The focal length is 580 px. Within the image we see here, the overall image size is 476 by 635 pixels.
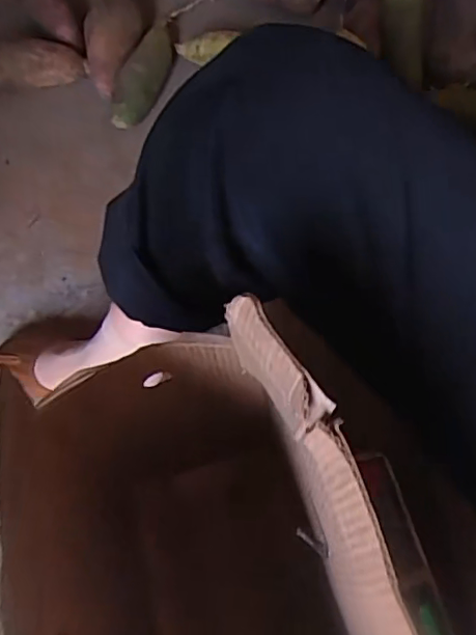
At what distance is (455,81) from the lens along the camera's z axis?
800 mm

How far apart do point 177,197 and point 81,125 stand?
0.532 meters

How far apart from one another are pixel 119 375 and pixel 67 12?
2.348 feet

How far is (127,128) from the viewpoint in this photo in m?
0.829

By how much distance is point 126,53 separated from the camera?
0.827 metres

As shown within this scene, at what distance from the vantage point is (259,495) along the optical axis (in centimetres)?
56.9

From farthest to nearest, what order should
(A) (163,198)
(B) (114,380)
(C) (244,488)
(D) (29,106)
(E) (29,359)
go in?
(D) (29,106), (E) (29,359), (C) (244,488), (A) (163,198), (B) (114,380)

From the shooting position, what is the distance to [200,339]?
32.6cm

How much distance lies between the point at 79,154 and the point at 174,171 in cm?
49.3

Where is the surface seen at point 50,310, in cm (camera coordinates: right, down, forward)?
(-23.5, -0.9, 75.2)

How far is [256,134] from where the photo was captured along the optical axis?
0.315m

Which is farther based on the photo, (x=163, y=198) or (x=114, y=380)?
(x=163, y=198)

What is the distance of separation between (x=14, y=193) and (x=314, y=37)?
60.7 centimetres

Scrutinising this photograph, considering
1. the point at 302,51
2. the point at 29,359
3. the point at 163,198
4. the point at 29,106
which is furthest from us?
the point at 29,106

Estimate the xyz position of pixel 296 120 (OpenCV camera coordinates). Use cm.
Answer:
(3.1, -10.5, 30.6)

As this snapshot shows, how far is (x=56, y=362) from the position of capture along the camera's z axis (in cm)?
63.4

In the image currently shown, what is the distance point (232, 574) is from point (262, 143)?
1.331ft

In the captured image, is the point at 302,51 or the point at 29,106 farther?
the point at 29,106

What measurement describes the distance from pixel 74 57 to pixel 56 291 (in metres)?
0.357

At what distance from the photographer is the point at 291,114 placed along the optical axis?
1.000ft

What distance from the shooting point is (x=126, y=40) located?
82.3 centimetres

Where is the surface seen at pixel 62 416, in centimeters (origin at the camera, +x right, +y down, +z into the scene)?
(-9.5, 5.4, 32.7)

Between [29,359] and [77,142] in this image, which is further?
[77,142]
